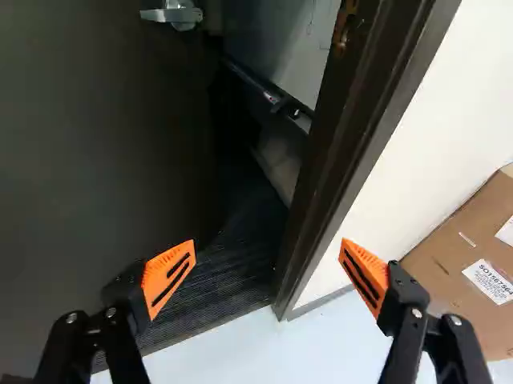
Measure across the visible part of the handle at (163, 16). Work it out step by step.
Actual span ≈ 14.7 cm
Edge pixels: (140, 16), (203, 16)
Apparent span = 203 − 140 = 63 px
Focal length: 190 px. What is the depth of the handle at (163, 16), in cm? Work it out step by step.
Distance = focal length × actual span ÷ apparent span = 190 × 14.7 ÷ 63 = 44.3 cm
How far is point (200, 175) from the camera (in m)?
0.849
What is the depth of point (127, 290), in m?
0.112
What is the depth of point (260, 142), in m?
1.805
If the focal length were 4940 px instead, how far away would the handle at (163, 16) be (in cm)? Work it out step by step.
Distance = focal length × actual span ÷ apparent span = 4940 × 14.7 ÷ 63 = 1152.7 cm
